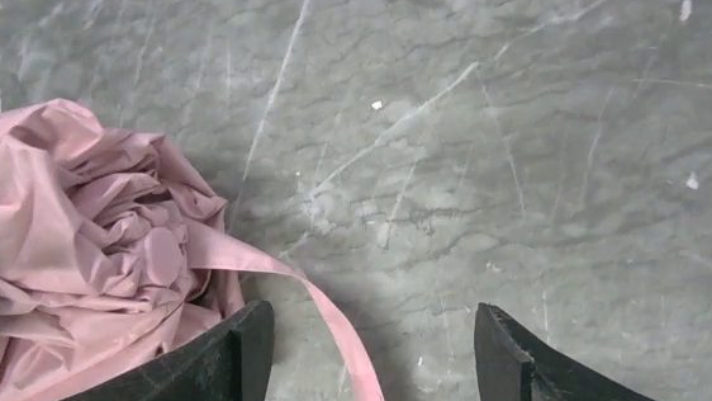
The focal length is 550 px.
[request] Please tell me the depth of the umbrella at pixel 63,250 as seen from the camera. Use meters.
[reply] 0.193 metres
[request] How far is the pink strap at pixel 349,353 displaced sideways from the gripper fingers (meters)?
[reply] left: 0.014 metres
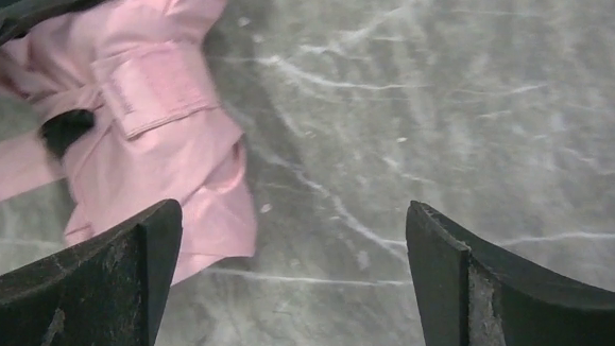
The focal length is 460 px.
[request] Please tell me the depth of the umbrella at pixel 160,115 as seen from the camera. Use meters.
[reply] 0.172 metres
[request] How far is the umbrella at pixel 160,115 displaced sideways from the gripper fingers (meters)?
[reply] left: 0.051 metres
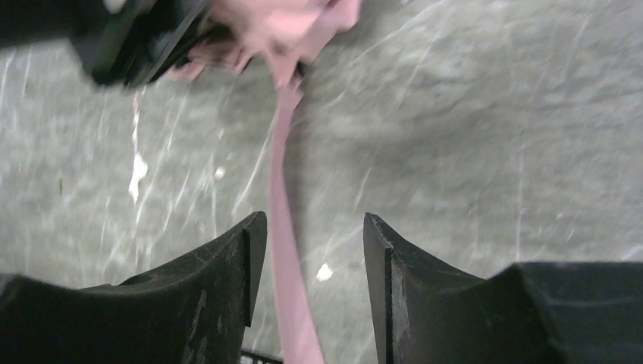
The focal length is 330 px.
[request] Please tell me the depth of the strap at pixel 280,189 as seen from the camera. Use meters.
[reply] 0.232 metres
[request] How far is the strap at pixel 280,189 displaced sideways from the gripper fingers (meters)?
[reply] left: 0.027 metres
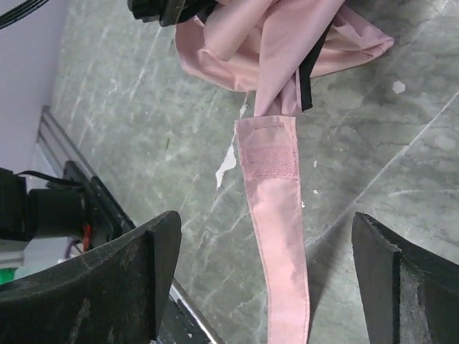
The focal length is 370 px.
[request] Please tell me the depth of the strap at pixel 279,219 as seen from the camera. Use meters.
[reply] 0.201 metres
[request] How far is the strap at pixel 279,219 displaced sideways from the gripper fingers (meters)?
[reply] right: 0.005 metres
